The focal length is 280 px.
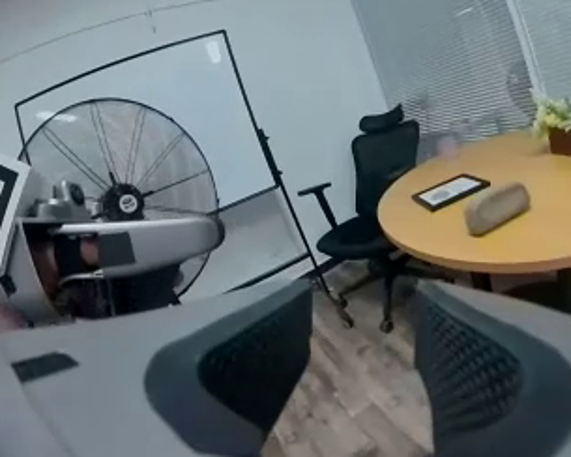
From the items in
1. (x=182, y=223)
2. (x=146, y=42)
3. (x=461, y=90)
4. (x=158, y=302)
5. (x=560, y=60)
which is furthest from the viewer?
(x=146, y=42)

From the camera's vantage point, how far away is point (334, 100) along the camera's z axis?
181.5 cm

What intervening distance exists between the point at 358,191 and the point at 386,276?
568 mm

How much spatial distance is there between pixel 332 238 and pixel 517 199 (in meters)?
1.07

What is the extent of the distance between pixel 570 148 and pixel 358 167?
1.32 meters

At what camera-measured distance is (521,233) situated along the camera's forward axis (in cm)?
43.8

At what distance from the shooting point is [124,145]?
3.554 feet

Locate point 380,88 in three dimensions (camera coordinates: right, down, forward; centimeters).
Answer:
(65.4, -97.6, 175.3)

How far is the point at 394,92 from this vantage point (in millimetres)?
1657

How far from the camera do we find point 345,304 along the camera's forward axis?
1710 mm

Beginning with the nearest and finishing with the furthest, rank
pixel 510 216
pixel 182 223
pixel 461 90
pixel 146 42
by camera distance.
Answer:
pixel 182 223 < pixel 510 216 < pixel 461 90 < pixel 146 42

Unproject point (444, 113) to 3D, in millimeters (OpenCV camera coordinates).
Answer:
(923, -649, 1382)

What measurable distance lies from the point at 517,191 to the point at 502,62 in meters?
0.95

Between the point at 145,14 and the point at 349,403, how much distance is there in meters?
2.37

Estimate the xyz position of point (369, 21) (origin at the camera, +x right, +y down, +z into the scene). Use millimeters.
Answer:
(511, -1368, 1492)

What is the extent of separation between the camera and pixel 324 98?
1.80m

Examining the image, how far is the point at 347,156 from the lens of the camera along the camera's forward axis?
6.287ft

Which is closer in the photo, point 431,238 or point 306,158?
point 431,238

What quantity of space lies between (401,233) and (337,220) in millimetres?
1328

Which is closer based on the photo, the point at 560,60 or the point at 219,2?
the point at 560,60

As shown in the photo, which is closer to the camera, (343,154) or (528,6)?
(528,6)

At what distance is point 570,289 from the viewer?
0.56 meters

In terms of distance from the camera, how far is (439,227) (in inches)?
24.30
